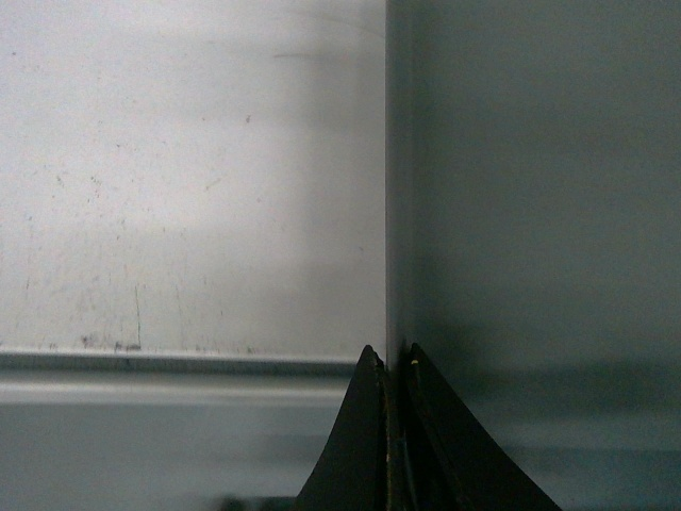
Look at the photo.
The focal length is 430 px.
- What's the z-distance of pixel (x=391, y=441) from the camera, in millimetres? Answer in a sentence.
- From where the picture was taken, pixel (x=391, y=441) is about 72mm away.
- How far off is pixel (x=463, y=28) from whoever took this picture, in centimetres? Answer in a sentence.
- Pixel (x=463, y=28) lies at roughly 11.7cm from the camera.
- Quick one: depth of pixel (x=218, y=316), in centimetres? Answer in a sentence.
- Pixel (x=218, y=316) sits 10.7cm from the camera.
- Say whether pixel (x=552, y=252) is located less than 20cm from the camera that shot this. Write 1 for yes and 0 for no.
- 1
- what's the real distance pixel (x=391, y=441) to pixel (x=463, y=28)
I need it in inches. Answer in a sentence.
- The distance of pixel (x=391, y=441) from pixel (x=463, y=28) is about 4.2in.
